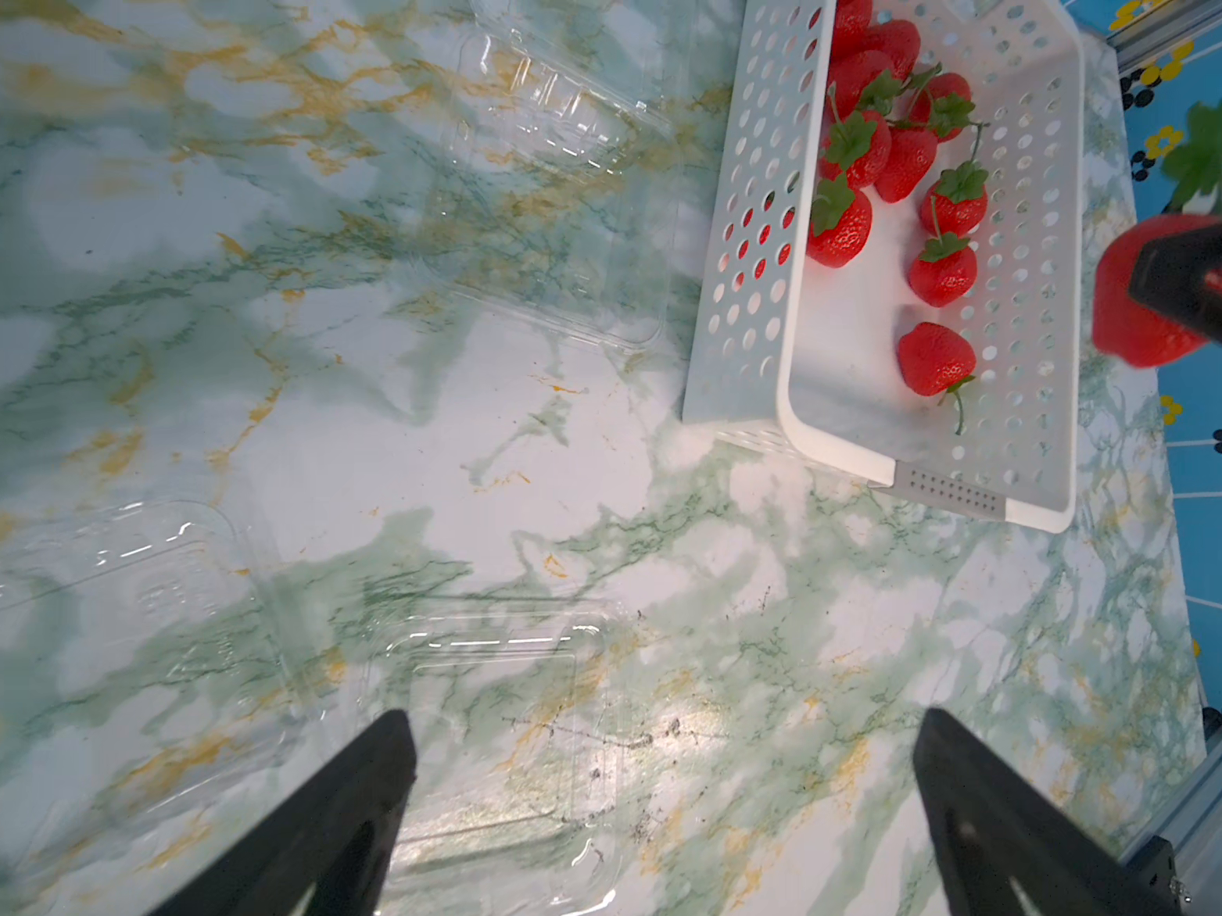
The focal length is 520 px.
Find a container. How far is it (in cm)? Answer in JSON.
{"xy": [548, 223], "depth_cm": 23.3}
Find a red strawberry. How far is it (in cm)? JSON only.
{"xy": [913, 144], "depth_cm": 31.3}
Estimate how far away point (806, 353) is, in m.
0.303
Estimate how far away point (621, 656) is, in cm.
23.7
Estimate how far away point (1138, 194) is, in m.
0.608
